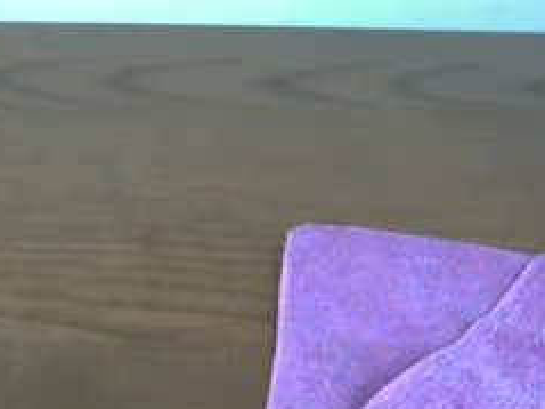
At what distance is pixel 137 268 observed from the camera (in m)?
0.361

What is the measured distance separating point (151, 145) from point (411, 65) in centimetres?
24.9

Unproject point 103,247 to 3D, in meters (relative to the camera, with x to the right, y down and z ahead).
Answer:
(-0.085, 0.021, 0.369)

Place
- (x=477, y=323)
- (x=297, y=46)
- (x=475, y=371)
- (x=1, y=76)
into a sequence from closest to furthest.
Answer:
(x=475, y=371)
(x=477, y=323)
(x=1, y=76)
(x=297, y=46)

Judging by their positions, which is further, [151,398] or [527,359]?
[527,359]

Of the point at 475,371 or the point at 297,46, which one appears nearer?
the point at 475,371

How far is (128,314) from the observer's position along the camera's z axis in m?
0.334

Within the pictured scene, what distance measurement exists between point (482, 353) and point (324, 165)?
16.0 centimetres

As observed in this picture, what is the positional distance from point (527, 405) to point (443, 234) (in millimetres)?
122

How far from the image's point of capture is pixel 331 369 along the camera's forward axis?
1.080 ft

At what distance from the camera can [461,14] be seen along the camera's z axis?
702 mm

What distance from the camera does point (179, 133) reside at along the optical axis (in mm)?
476

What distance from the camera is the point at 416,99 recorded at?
57.2cm

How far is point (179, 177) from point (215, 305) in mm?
109

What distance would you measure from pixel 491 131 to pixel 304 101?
0.407 ft

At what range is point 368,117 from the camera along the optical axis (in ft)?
1.752

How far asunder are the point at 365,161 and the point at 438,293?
124 mm

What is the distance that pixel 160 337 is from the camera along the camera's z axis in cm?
32.7

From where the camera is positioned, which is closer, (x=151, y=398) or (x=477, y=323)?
(x=151, y=398)

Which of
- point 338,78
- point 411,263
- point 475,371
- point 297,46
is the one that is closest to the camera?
point 475,371

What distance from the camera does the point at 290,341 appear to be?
0.338 metres

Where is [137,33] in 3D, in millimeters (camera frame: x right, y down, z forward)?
(-107, -135, 593)

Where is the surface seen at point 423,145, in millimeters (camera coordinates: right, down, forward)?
(92, -36, 515)
